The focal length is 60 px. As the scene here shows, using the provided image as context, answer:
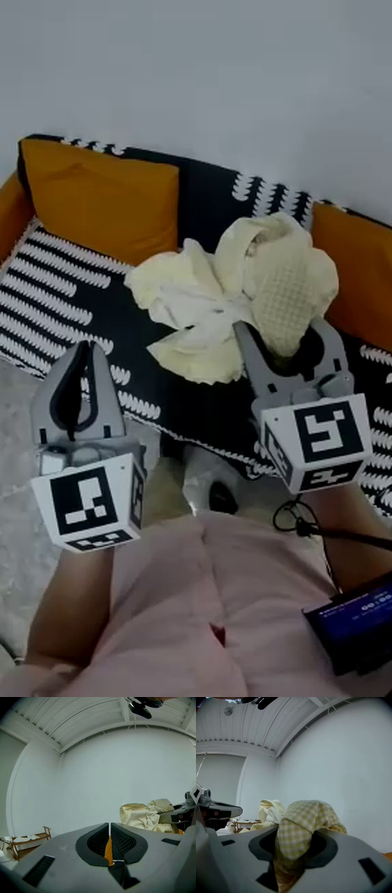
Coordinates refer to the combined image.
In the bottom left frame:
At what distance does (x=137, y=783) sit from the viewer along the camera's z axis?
25.03 inches

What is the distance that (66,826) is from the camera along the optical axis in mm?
1023

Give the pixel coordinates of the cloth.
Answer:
(145,815)

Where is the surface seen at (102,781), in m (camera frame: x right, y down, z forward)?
(0.067, -0.199, 0.831)

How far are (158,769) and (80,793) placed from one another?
1.280 meters

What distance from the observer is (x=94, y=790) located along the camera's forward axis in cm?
86.4

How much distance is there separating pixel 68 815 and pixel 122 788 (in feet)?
3.447

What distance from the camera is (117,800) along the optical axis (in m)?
0.713

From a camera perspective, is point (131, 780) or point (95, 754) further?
point (95, 754)

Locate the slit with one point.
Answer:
(108, 848)

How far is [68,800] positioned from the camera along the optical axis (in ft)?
3.469

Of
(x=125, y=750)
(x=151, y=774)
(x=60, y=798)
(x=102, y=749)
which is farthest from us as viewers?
(x=60, y=798)

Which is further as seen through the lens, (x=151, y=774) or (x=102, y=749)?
(x=102, y=749)

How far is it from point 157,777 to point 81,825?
4.393 ft

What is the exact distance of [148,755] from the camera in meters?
0.585

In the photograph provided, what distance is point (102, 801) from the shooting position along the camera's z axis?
2.604 feet

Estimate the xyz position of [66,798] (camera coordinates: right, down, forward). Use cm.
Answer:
(-62.6, 7.0, 109.0)

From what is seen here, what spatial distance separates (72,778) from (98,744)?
2.851 ft

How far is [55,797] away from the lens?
1241mm
